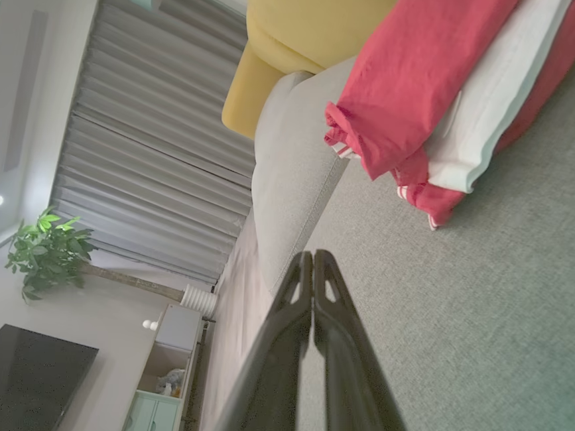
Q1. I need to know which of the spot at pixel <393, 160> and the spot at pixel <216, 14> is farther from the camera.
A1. spot at pixel <216, 14>

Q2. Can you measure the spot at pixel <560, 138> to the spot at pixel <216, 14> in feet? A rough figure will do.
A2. 12

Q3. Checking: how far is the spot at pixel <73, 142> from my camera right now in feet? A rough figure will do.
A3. 12

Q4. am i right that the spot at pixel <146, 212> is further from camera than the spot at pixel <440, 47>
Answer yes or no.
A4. yes

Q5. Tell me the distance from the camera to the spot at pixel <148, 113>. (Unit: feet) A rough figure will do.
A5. 11

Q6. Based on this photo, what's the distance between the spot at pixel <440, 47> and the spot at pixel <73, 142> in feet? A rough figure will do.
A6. 14

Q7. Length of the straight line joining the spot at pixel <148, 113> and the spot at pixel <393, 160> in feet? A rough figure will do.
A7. 12

